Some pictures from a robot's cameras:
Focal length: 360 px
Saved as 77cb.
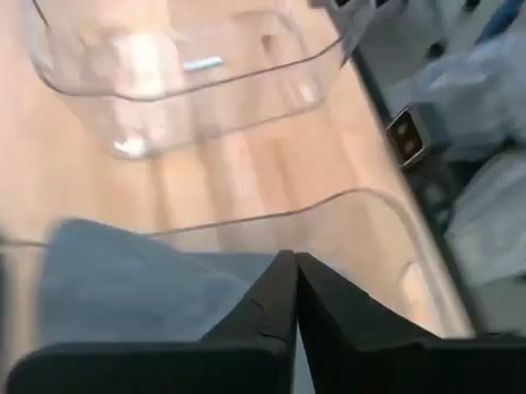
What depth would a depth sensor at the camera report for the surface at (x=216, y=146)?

Somewhere near 34.2 centimetres.

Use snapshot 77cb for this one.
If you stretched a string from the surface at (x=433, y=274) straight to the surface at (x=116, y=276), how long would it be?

The distance is about 26.4 centimetres.

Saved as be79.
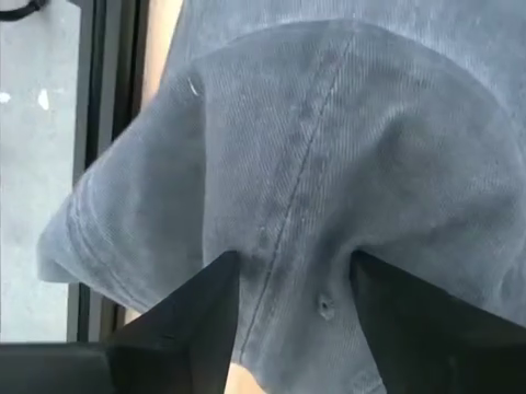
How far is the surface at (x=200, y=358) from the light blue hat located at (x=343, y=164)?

They're about 5.9 centimetres apart.

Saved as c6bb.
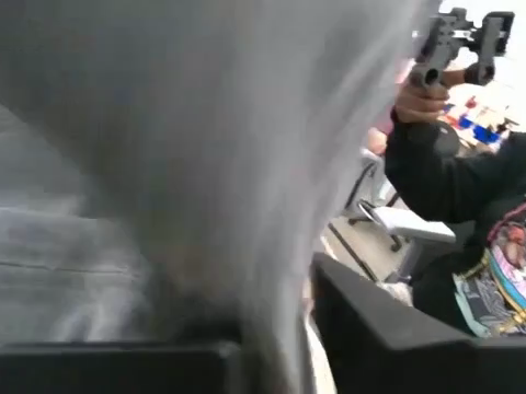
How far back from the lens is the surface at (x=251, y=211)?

The depth is 7.3 centimetres.

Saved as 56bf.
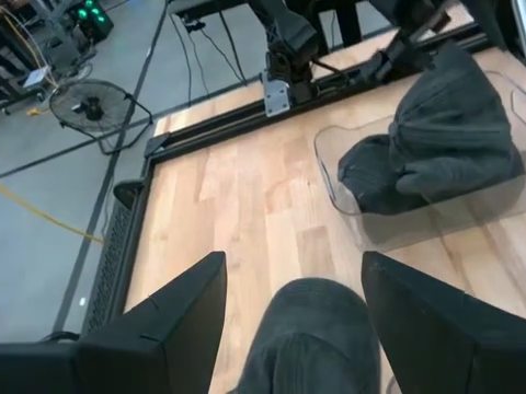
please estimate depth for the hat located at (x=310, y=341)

It's about 39.1 centimetres away.

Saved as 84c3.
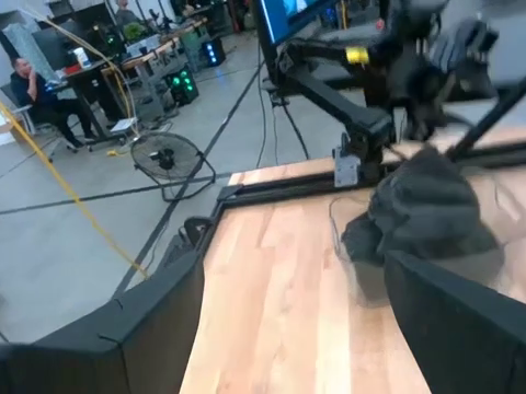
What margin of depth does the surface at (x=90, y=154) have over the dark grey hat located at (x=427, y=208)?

Around 430.5 centimetres deeper.

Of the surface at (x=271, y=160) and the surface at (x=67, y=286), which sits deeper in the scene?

Farther: the surface at (x=271, y=160)

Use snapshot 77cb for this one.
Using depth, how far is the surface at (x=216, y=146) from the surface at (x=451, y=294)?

About 25.2 centimetres.

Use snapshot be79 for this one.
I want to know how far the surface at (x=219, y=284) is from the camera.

Around 8.1 centimetres.

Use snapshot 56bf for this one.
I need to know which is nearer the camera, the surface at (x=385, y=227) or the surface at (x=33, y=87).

The closer one is the surface at (x=385, y=227).

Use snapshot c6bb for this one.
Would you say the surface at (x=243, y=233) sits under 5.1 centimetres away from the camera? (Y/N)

N

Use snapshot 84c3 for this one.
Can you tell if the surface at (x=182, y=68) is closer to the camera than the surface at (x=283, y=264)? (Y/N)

N

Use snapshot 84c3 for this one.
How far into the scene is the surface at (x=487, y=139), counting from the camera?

The camera is 80.2 centimetres from the surface at (x=487, y=139).

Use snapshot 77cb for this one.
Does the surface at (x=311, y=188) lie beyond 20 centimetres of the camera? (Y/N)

Y

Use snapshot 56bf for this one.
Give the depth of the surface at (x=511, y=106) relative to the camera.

About 55.0 centimetres from the camera.

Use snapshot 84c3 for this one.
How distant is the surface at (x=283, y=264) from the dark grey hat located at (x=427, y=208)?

That's roughly 30.0 centimetres.

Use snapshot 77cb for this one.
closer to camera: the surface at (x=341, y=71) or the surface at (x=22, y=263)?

The surface at (x=22, y=263), I think.

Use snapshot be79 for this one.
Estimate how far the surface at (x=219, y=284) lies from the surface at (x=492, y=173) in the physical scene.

Just about 7.7 centimetres.

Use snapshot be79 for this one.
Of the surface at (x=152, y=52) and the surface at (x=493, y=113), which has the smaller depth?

The surface at (x=493, y=113).

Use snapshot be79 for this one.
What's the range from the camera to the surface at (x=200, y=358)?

It's 6.4 centimetres away.

